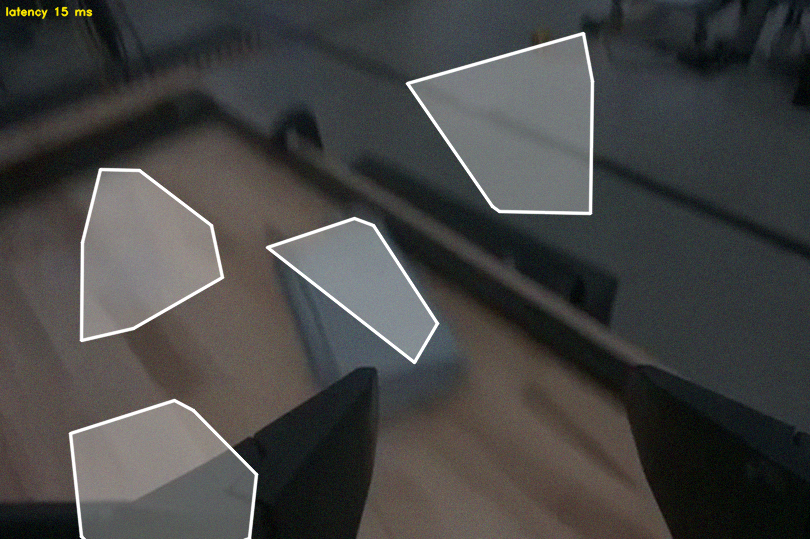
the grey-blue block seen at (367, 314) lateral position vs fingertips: 7.6 cm to the left.
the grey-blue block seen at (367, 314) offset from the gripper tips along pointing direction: 29.4 cm.
